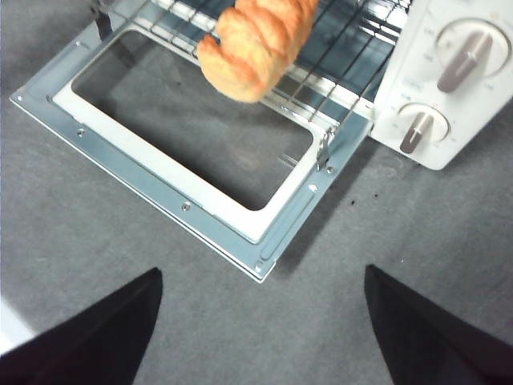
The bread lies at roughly 25 centimetres from the camera.
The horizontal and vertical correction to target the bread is 0 centimetres left and 8 centimetres up.
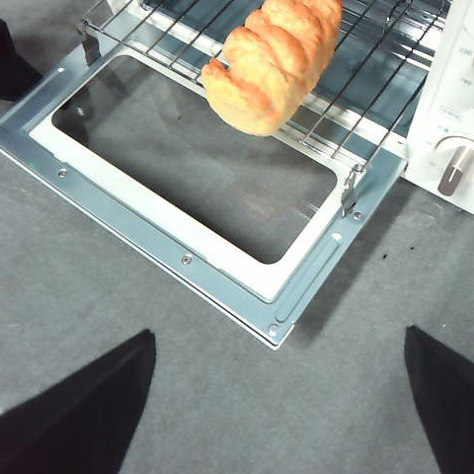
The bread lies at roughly 26 centimetres from the camera.
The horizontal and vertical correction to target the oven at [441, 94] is 9 centimetres right and 6 centimetres up.
